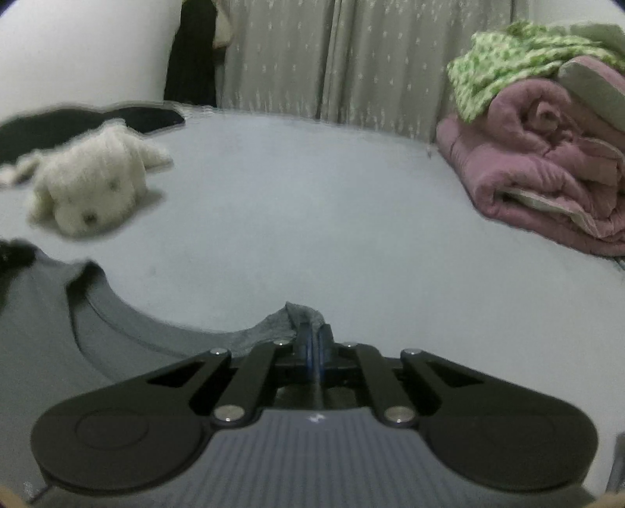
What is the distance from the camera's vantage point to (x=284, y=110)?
183.1 centimetres

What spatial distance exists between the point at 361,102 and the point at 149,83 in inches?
58.16

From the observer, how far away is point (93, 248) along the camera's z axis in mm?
243

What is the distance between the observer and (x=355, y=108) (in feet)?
5.598

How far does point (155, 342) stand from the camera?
14.9 cm

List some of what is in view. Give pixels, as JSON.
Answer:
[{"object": "grey T-shirt", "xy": [59, 313]}]

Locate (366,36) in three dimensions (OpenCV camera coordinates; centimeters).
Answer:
(33.0, -141.7, 142.3)

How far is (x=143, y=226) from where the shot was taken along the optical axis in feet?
0.947

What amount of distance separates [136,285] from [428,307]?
24.7cm

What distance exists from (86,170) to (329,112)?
1776mm

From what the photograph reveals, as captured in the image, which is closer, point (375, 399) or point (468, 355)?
point (375, 399)

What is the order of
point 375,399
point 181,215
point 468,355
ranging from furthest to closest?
1. point 181,215
2. point 468,355
3. point 375,399

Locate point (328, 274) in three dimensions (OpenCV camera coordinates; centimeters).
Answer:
(1.2, 1.3, 25.6)

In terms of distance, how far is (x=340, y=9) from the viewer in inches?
52.91

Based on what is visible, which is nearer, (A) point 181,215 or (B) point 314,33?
(A) point 181,215

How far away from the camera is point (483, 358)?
0.612 feet

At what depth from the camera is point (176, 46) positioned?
1.468 m
